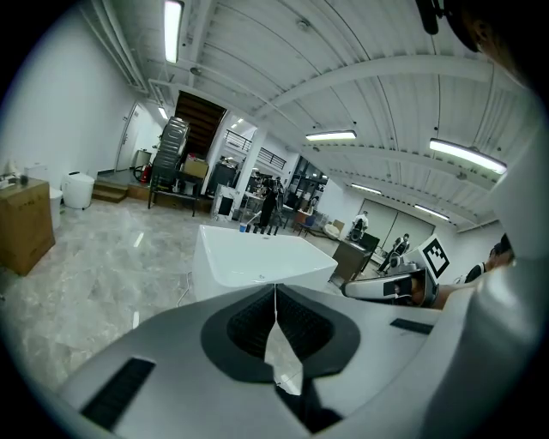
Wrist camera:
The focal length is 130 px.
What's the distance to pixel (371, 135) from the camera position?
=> In this image, the depth of pixel (371, 135) is roughly 188.6 cm.
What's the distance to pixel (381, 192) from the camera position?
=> In this image, the depth of pixel (381, 192) is roughly 386.4 cm.
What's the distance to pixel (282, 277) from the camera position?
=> In this image, the depth of pixel (282, 277) is roughly 82.8 cm.
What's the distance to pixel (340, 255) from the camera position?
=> In this image, the depth of pixel (340, 255) is roughly 201.9 cm.
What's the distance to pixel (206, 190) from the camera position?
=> In this image, the depth of pixel (206, 190) is roughly 314.7 cm.
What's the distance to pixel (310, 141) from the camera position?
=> In this image, the depth of pixel (310, 141) is roughly 332.9 cm.
